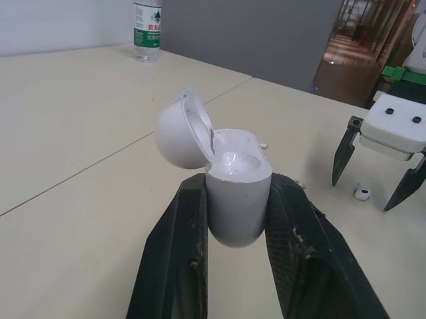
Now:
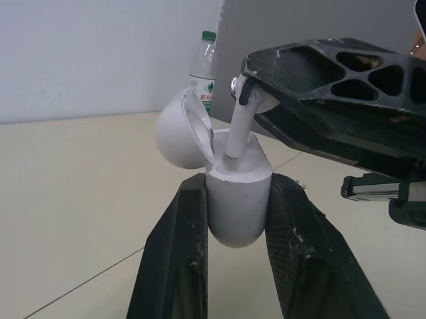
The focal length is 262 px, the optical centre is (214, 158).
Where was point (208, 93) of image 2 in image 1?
[156, 22]
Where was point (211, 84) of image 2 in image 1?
[157, 13]
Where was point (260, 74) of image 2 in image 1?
moved
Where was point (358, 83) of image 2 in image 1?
moved
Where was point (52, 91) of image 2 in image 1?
out of view
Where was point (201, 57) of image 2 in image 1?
out of view
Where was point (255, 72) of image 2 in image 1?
moved
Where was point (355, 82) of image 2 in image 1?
moved
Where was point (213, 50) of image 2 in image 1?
out of view
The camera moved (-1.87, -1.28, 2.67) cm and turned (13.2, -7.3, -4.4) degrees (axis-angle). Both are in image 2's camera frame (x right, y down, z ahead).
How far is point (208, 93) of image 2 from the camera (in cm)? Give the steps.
Match in image 1: (156, 22)
Lens distortion: small
With the camera's turn undone = (156, 22) rotated by (-13.2, 7.3, 4.4) degrees = (201, 91)
Parallax in x = 201 - 208 = -7 px, too small to triangulate
Estimated depth ≈ 68.3 cm
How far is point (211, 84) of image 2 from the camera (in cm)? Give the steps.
Match in image 1: (157, 13)
Lens distortion: small
With the camera's turn undone = (157, 13) rotated by (-13.2, 7.3, 4.4) degrees = (203, 83)
Parallax in x = 203 - 211 = -8 px, too small to triangulate
Estimated depth ≈ 67.9 cm
